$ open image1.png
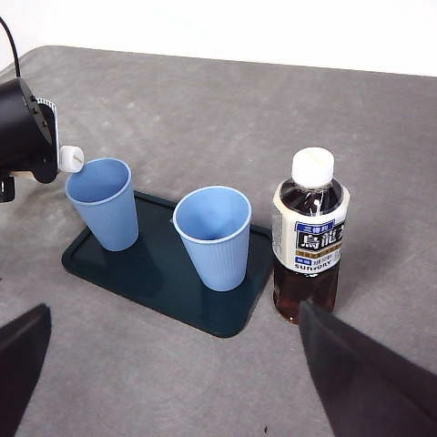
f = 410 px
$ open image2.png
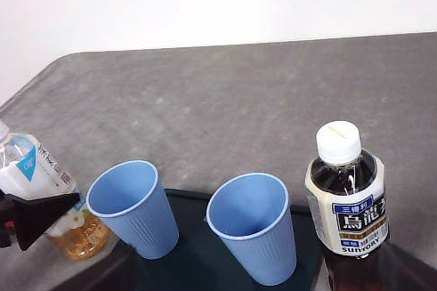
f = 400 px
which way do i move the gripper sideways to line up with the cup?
Left

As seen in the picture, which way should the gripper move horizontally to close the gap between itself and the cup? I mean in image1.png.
Left

